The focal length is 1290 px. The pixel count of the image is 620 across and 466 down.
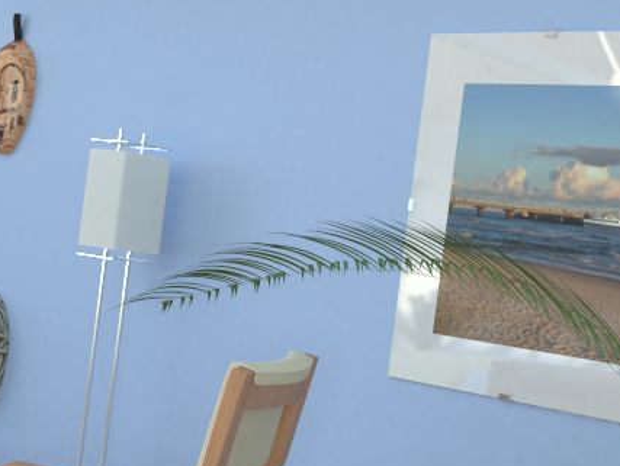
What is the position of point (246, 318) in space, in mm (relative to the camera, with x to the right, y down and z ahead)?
(-189, 257, 3891)

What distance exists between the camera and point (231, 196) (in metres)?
3.99

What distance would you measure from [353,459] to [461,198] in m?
0.79

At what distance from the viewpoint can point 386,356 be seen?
3.50 m

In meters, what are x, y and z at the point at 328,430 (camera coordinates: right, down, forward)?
(0.05, 0.56, 3.62)

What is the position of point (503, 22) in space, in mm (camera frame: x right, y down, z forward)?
(504, -550, 3344)

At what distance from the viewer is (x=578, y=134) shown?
3.14 meters

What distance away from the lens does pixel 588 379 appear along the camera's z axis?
10.0 feet

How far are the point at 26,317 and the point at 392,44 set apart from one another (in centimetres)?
181

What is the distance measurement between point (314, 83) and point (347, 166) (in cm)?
29

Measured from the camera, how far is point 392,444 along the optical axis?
346 centimetres

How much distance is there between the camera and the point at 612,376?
3.01 meters

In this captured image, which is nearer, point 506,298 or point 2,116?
point 506,298

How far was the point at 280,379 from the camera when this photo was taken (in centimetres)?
271

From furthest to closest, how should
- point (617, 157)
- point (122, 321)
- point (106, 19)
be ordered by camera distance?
point (106, 19), point (122, 321), point (617, 157)

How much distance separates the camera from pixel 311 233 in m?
3.74

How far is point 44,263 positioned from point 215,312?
898 mm

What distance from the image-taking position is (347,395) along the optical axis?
3.58 metres

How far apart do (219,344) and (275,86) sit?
800 mm

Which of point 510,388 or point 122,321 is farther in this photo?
point 122,321

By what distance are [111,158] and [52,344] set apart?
0.85 m

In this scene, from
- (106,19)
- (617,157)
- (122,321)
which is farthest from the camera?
(106,19)

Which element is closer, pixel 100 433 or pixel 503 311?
pixel 503 311
